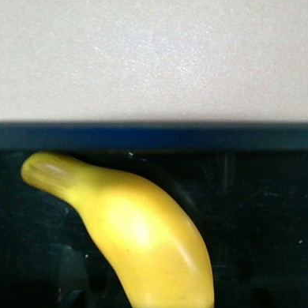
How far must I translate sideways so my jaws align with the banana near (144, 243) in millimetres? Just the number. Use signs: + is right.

-7

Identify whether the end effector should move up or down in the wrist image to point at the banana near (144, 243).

up

